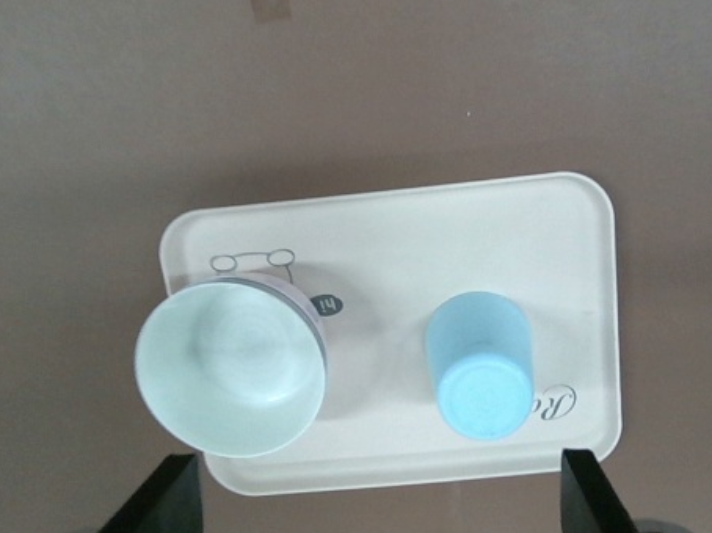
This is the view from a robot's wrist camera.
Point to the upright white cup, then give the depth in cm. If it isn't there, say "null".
231,367, 42.1 centimeters

